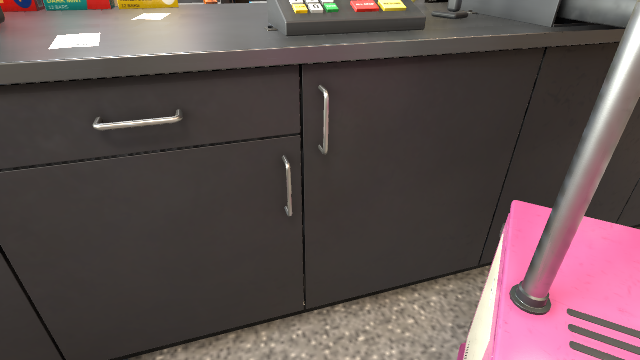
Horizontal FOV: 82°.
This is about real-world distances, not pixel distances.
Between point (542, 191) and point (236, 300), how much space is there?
101.5cm

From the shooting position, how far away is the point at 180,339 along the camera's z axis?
1.026m

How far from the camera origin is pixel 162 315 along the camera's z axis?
963 millimetres

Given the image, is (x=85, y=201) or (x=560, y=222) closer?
(x=560, y=222)

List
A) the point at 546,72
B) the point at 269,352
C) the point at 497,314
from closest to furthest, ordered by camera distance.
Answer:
the point at 497,314, the point at 546,72, the point at 269,352

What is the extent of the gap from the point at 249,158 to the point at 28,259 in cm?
50.5

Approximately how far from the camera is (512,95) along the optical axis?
3.151 feet

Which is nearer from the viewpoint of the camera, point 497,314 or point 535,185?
point 497,314

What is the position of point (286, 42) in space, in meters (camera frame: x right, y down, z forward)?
(-0.067, -0.274, 0.737)

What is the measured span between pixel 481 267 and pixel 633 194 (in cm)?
61.8

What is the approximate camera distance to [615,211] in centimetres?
140.1

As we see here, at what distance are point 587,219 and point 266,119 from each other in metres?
0.645

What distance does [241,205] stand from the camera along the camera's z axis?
0.871m

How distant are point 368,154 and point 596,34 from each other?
0.644 meters

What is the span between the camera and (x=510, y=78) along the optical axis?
0.931 meters

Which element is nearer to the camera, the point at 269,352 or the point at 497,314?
the point at 497,314

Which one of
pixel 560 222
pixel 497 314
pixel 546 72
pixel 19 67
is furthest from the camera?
pixel 546 72

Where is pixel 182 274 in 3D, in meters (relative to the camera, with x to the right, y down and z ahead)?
(-0.342, 0.235, 0.917)

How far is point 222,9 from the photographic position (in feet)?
3.897

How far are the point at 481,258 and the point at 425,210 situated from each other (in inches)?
14.81

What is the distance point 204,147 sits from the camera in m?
0.772

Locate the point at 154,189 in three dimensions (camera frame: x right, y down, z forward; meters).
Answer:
(-0.351, 0.020, 0.783)

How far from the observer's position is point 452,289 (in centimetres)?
133.7
